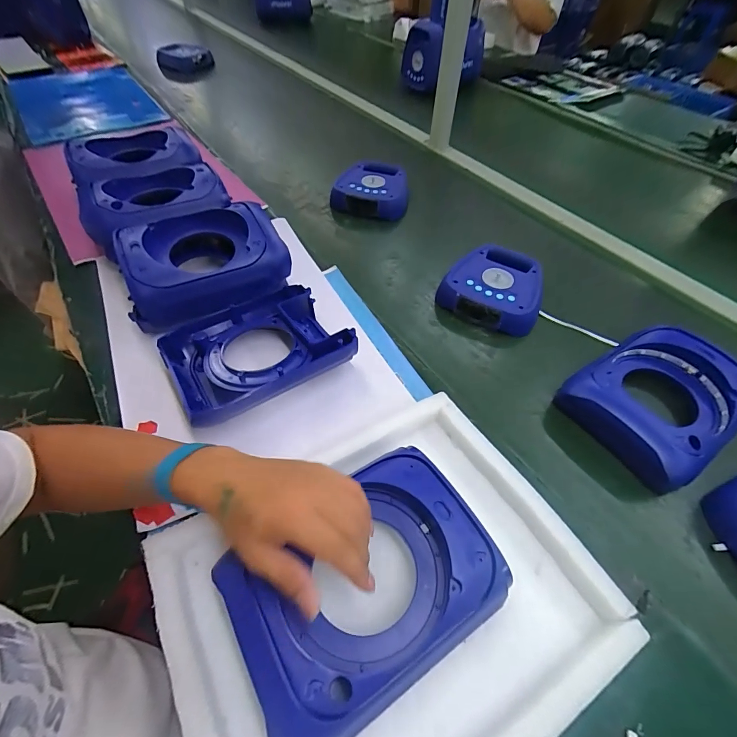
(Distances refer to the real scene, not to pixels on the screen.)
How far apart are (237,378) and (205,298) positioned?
5.79 inches

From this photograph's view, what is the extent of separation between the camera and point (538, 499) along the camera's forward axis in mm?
391

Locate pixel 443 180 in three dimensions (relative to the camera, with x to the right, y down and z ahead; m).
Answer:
(0.189, -0.473, 0.941)

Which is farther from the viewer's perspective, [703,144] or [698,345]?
[703,144]

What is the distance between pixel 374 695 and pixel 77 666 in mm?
259

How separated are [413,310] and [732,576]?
0.50 m

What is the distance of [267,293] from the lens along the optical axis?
22.09 inches

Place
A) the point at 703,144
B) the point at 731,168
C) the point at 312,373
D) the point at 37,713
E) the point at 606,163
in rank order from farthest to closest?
1. the point at 606,163
2. the point at 703,144
3. the point at 731,168
4. the point at 312,373
5. the point at 37,713

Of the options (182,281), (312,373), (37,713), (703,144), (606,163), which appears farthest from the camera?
(606,163)

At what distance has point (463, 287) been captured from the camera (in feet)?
2.02

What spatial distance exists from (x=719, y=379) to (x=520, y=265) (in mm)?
316

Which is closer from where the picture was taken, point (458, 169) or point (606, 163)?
point (458, 169)

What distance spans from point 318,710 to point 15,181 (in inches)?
55.32

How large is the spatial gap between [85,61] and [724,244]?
2.42 m

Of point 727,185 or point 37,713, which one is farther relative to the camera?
point 727,185

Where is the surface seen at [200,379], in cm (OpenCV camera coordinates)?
(-22.9, 1.5, 51.2)

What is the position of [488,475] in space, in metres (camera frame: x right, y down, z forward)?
(0.135, 0.120, 0.421)

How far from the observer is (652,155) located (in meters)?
1.20

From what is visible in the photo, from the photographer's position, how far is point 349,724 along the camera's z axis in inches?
10.58

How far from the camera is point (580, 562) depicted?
361mm

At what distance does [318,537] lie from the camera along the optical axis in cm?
27.3

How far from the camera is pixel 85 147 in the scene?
711 millimetres

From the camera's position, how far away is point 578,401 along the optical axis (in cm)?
48.0
